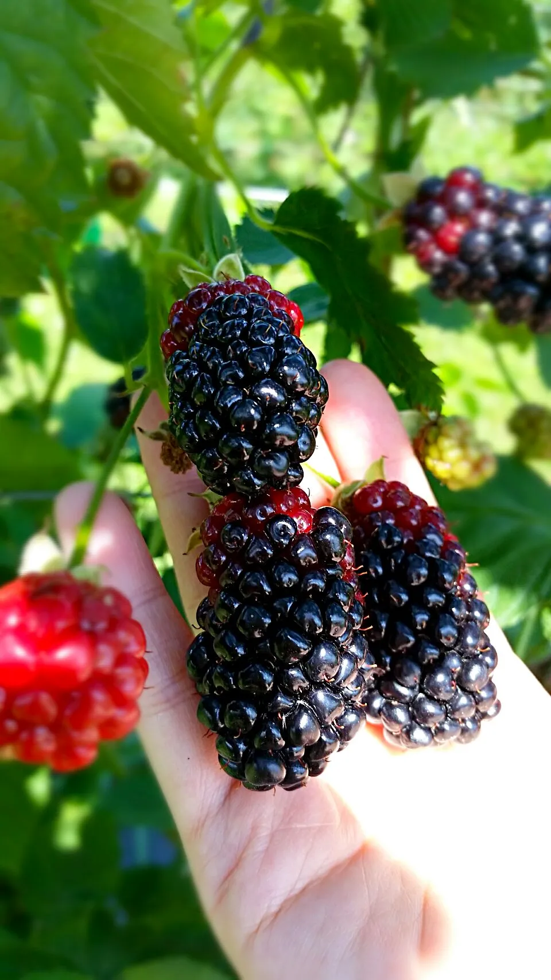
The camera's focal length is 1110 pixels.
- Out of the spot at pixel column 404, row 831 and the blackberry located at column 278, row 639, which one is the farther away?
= spot at pixel column 404, row 831
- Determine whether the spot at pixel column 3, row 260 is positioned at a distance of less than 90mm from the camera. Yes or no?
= no
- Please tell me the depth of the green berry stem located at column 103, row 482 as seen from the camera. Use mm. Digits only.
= 151
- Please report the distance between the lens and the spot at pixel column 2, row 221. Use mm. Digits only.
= 184
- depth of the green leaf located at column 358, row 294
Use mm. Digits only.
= 171
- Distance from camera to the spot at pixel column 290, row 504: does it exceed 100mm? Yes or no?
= yes
